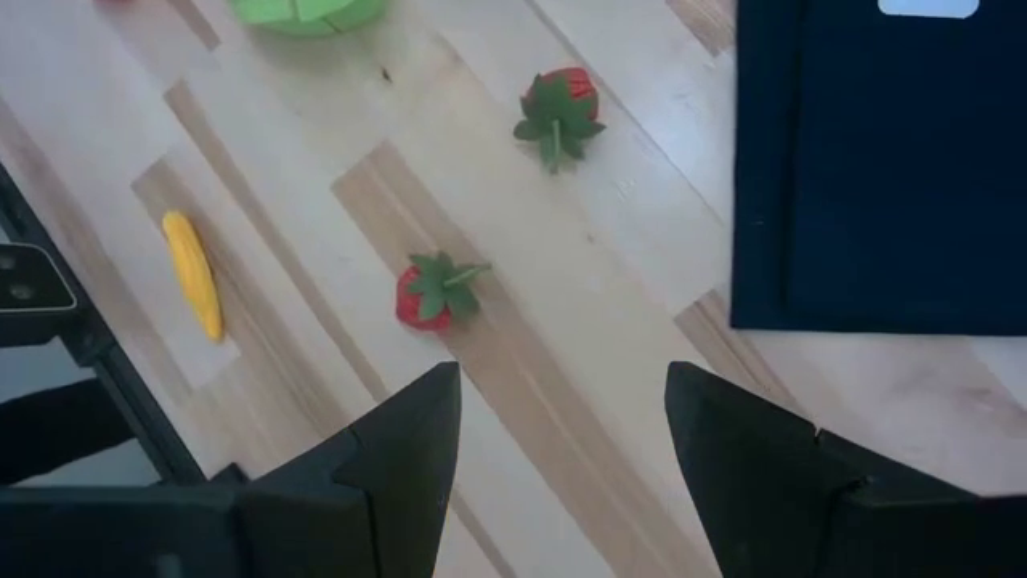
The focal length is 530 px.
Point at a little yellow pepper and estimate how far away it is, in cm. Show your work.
Location: (193, 278)
Opposite edges: (172, 211), (218, 341)
Size in pixels = √((218 - 172)² + (341 - 211)²) = 138 px
Real size ≈ 6.9 cm
Distance = focal length · real size / size in pixels = 530 · 6.9 / 138 = 26.5 cm
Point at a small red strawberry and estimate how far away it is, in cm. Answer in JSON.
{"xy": [432, 294], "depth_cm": 21.7}
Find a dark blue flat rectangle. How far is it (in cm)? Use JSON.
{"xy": [873, 177], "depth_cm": 21.5}
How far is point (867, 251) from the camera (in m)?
0.213
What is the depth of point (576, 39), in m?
0.244
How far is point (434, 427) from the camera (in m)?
0.082
